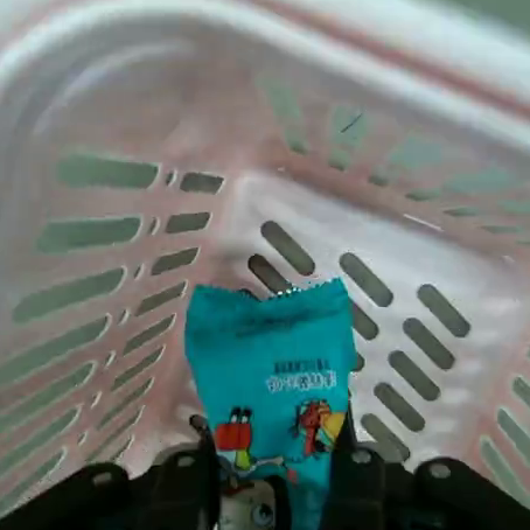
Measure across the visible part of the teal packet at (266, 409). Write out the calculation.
Physical size ≈ 3.7 cm
Endpoints: (204, 413), (347, 405)
Size in pixels = √((347 - 204)² + (413 - 405)²) = 143 px
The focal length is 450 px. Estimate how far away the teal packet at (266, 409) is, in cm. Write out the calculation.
Distance from the camera = focal length × physical size / size in pixels = 450 × 3.7 / 143 = 11.6 cm
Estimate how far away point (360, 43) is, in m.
0.065
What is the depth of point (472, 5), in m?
0.201
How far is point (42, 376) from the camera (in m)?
0.120
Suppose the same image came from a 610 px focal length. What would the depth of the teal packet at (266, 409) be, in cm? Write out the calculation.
Distance from the camera = focal length × physical size / size in pixels = 610 × 3.7 / 143 = 15.8 cm
